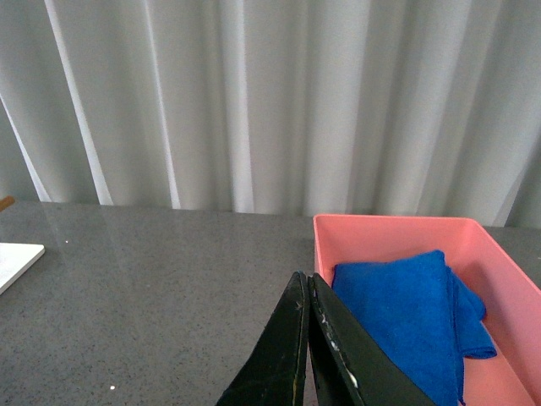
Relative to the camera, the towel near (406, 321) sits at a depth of 0.396 m.
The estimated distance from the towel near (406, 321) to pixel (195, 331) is 0.267 m.
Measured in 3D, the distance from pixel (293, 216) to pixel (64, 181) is 0.518 m.
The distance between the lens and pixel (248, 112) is 0.600 m.
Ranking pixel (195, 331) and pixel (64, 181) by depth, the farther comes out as pixel (64, 181).
